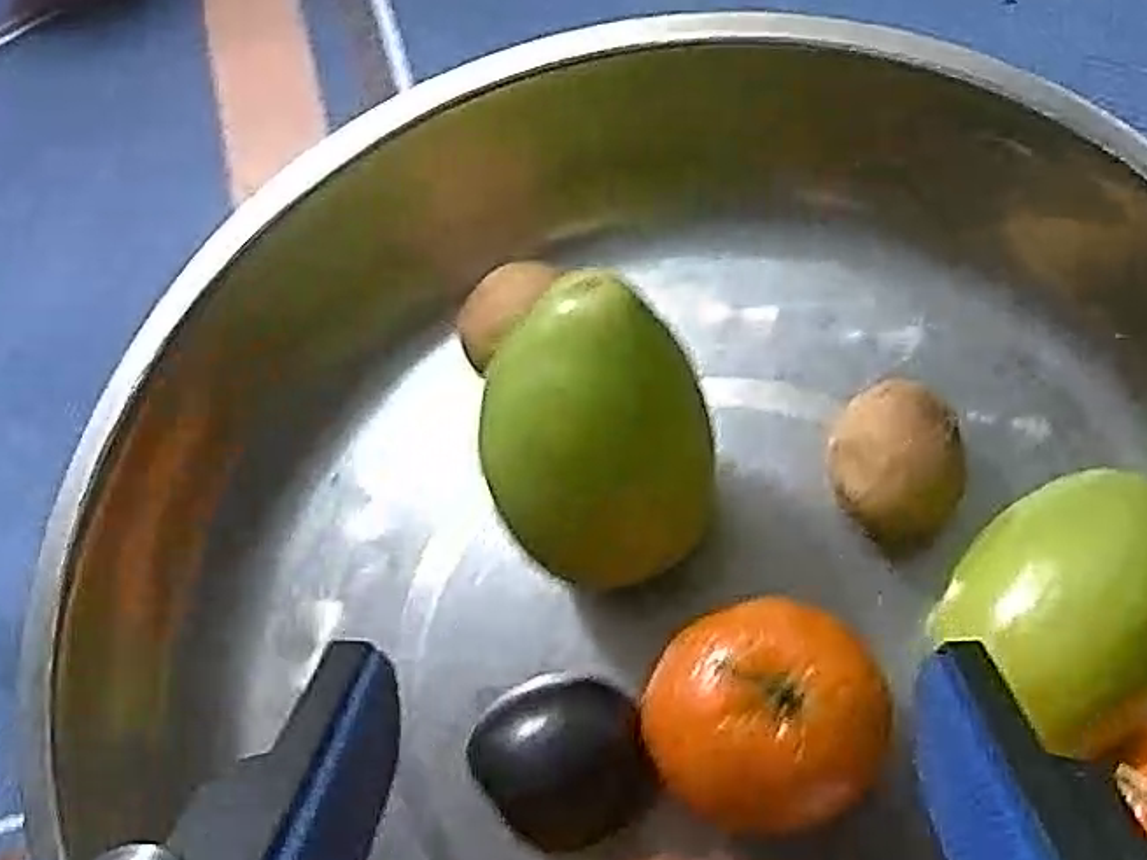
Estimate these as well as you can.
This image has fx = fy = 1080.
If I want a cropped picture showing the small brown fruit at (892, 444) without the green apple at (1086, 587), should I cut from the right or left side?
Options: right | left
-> right
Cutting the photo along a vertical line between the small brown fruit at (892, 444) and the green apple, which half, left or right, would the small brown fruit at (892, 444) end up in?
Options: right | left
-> left
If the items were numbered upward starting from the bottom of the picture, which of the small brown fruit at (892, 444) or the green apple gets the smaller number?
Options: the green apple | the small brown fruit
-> the green apple
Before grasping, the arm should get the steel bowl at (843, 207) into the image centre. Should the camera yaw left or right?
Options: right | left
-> right
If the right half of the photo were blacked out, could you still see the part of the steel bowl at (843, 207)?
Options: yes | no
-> no
